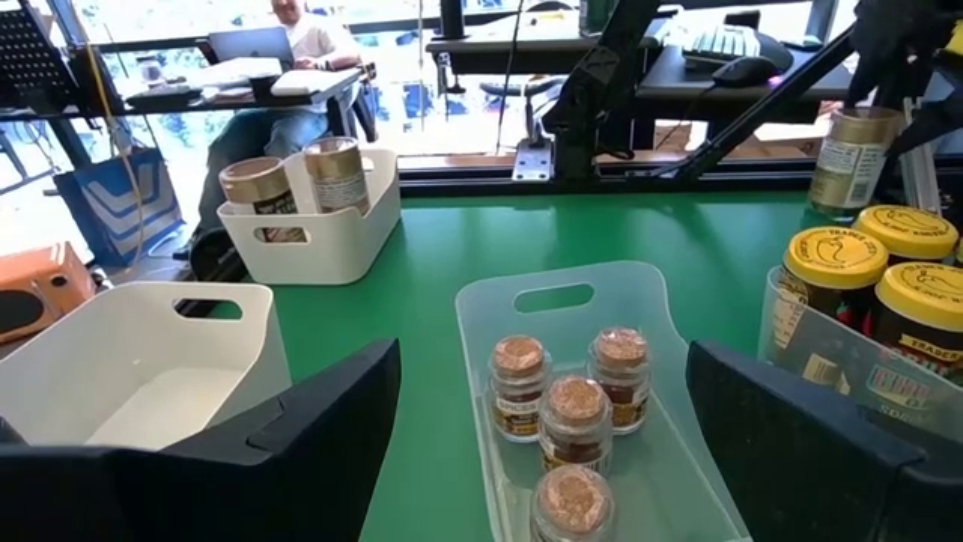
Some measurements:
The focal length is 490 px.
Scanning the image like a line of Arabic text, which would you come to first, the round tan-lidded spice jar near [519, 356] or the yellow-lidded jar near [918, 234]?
the yellow-lidded jar
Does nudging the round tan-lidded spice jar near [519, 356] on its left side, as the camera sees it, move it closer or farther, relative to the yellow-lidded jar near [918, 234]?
closer
